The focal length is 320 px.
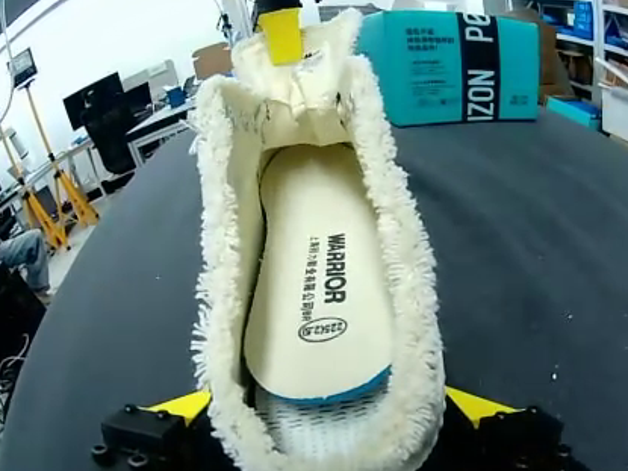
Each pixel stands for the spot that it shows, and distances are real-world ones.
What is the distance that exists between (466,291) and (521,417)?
8.5cm

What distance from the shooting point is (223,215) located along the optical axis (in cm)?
9.1

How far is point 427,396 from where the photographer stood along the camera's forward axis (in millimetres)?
60

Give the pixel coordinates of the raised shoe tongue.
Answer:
(279, 91)

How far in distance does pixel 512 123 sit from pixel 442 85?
0.11 m

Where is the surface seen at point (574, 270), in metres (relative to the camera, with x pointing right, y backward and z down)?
(0.145, -0.134, 0.015)

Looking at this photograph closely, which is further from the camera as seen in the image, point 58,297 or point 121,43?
point 121,43

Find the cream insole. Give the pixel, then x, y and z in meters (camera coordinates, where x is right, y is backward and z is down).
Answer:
(323, 280), at (0.003, -0.109, 0.016)

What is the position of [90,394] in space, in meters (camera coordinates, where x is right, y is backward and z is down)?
(-0.121, -0.122, 0.079)

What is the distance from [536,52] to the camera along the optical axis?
0.30m

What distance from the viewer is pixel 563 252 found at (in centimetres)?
14.7

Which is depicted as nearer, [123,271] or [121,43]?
[123,271]

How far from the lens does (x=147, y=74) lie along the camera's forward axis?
8.673 ft

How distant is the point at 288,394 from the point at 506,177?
0.24 m

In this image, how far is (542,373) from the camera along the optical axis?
0.312ft

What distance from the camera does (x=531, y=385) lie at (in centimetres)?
9.3

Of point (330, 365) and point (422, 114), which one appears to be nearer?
point (330, 365)

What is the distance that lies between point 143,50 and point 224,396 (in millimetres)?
3582

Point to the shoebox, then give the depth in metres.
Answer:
[451,67], 0.317 metres

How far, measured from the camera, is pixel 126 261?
221 mm
